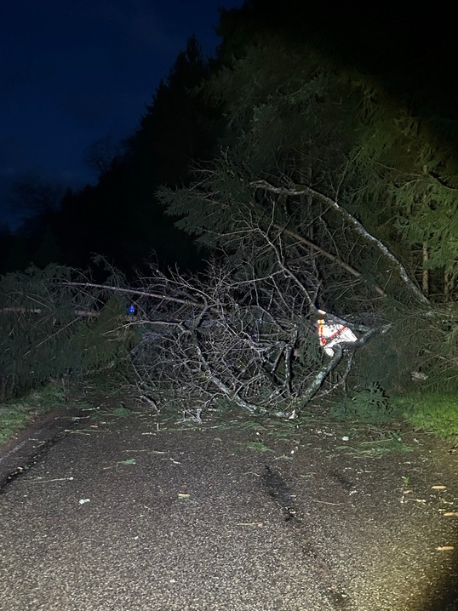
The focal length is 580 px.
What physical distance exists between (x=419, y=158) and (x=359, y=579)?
497 cm

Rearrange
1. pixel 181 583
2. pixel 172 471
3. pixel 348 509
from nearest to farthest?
1. pixel 181 583
2. pixel 348 509
3. pixel 172 471

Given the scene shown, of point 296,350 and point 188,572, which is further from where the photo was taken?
point 296,350

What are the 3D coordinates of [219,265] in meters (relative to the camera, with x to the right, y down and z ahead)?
(-0.17, -0.71, 10.37)

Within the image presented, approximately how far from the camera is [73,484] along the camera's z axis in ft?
17.0

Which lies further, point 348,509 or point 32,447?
point 32,447

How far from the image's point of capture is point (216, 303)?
8.34 m

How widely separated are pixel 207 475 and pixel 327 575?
84.3 inches

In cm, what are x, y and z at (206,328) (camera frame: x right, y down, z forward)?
(-34, 36, 871)

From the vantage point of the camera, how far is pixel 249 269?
986 cm

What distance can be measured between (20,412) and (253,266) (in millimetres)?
4075

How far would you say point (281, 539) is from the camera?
3960 millimetres

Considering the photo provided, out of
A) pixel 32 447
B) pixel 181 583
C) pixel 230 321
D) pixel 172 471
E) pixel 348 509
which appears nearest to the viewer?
pixel 181 583

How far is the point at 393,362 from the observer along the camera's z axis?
314 inches

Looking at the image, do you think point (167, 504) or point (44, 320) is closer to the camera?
point (167, 504)

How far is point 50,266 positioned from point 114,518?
6145mm

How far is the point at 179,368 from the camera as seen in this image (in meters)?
9.01

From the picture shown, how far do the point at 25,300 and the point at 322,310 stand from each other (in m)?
4.91

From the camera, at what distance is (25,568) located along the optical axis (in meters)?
3.59

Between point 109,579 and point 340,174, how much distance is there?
7.45 metres

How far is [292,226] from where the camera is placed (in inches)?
396

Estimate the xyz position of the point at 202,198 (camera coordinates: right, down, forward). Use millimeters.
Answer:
(-464, -1848, 10207)

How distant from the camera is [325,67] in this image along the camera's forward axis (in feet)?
24.9
